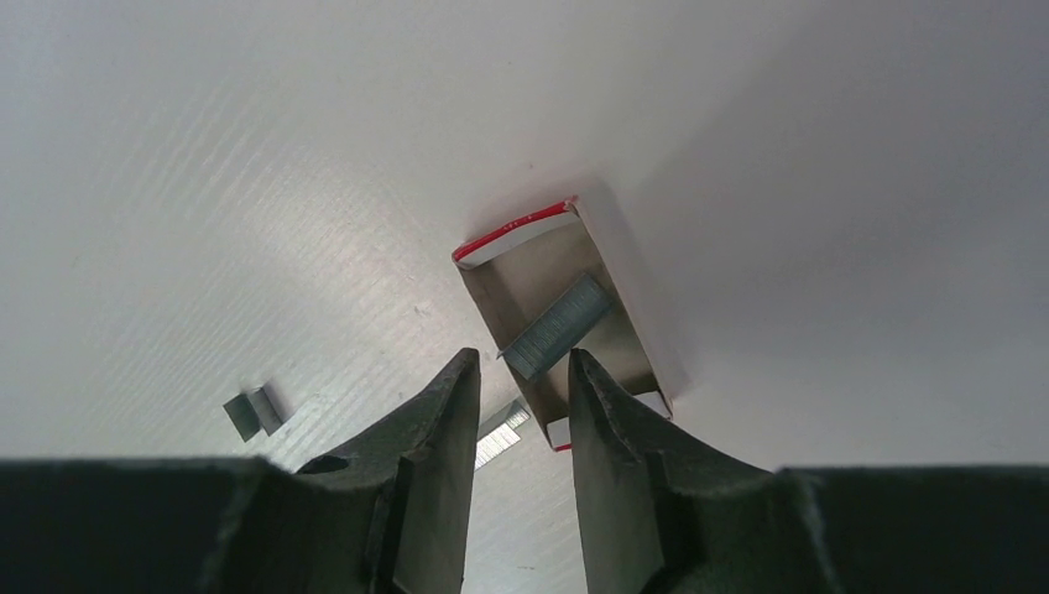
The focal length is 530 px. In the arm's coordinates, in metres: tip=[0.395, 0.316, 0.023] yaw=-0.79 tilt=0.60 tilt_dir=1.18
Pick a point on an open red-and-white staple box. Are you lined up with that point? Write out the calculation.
Open red-and-white staple box: at (495, 291)
Going straight down, the gripper lands at: (524, 354)
Error right in the image ≈ -0.011 m
Error up in the image ≈ 0.015 m
Image right, in the arm's axes = (cos(yaw), sin(yaw)) = (cos(-0.79), sin(-0.79)) = (0.704, -0.710)
Image up, in the arm's axes = (-sin(yaw), cos(yaw)) = (0.710, 0.704)
Move = error right × image right + error up × image up = -0.011 × (0.704, -0.710) + 0.015 × (0.710, 0.704) = (0.003, 0.018) m
Target = tip + move = (0.395, 0.316) + (0.003, 0.018) = (0.398, 0.334) m
Length of the move = √(0.003² + 0.018²) = 0.018 m
Lined up (within 0.02 m)? 0.018 < 0.02, so yes
